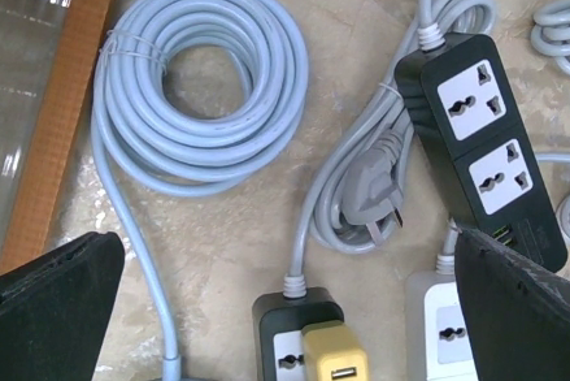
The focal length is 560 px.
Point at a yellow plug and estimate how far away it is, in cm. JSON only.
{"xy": [335, 358], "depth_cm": 26.8}
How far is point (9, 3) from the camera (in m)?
0.303
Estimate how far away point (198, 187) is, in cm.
30.6
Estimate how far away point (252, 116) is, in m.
0.283
